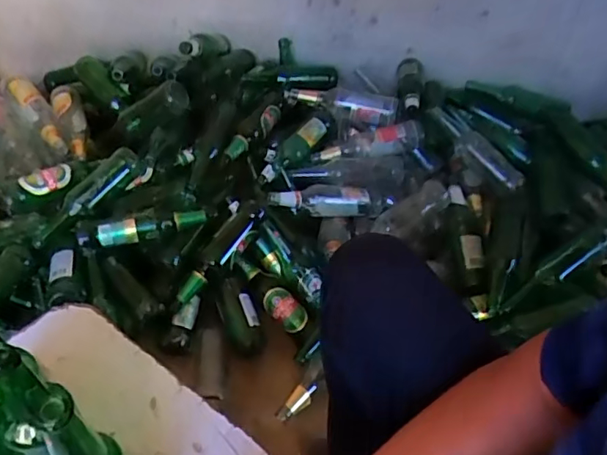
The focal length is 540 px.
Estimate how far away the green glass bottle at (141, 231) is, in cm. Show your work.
Edges: (77, 239), (207, 218)
True size ≈ 25.8 cm
Size in the image = √((207 − 77)² + (239 − 218)²) = 132 px
Distance = focal length × true size ÷ size in the image = 540 × 25.8 ÷ 132 = 105.5 cm
